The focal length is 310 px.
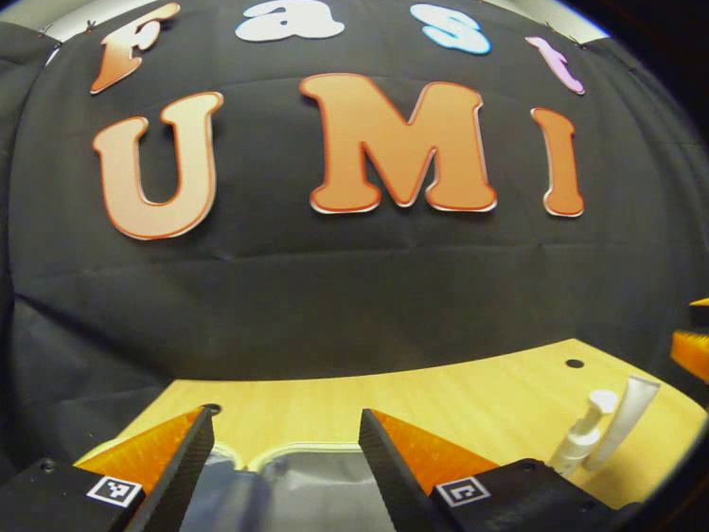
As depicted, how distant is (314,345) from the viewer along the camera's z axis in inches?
24.00

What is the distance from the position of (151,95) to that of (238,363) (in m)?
0.746

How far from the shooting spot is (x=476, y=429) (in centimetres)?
43.5

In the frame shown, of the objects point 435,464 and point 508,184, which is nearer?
point 435,464

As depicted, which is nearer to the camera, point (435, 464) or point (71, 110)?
point (435, 464)

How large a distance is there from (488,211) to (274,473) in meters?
0.664

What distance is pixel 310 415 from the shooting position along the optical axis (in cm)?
50.1

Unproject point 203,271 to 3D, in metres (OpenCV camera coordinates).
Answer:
(-0.302, 0.008, 0.553)

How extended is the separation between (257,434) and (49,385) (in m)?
0.604

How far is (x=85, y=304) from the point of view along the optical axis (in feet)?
1.683

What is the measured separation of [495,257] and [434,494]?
25.05 inches

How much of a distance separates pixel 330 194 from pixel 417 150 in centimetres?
20.4

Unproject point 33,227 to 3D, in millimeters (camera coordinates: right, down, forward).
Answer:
(-842, -155, 462)

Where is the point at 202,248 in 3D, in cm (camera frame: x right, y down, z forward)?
(-29.8, -4.5, 54.4)

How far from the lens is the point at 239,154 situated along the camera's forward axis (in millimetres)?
519

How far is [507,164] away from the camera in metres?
0.593

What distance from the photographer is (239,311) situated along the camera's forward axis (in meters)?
0.576

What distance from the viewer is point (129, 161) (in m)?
0.486

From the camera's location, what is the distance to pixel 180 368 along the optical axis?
23.07 inches

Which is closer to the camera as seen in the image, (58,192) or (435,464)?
(435,464)

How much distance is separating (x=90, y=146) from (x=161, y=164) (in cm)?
24.6
